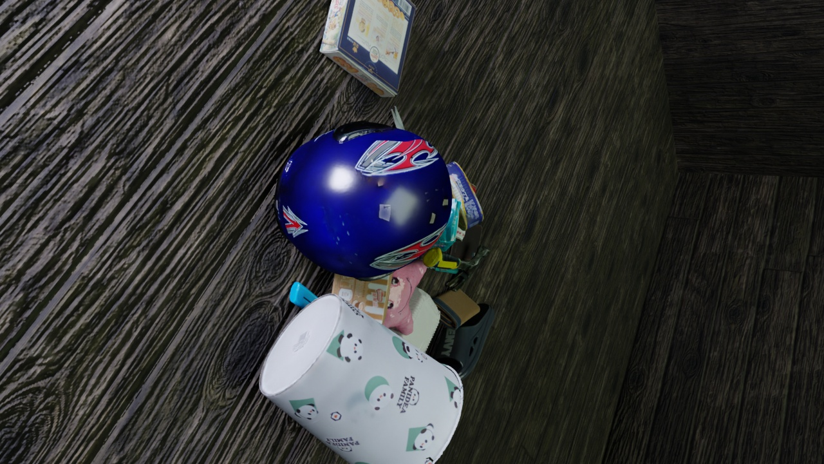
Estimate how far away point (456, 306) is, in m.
1.344
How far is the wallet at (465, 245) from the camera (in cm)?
143.0
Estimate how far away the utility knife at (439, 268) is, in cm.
136.4
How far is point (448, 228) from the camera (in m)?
1.224
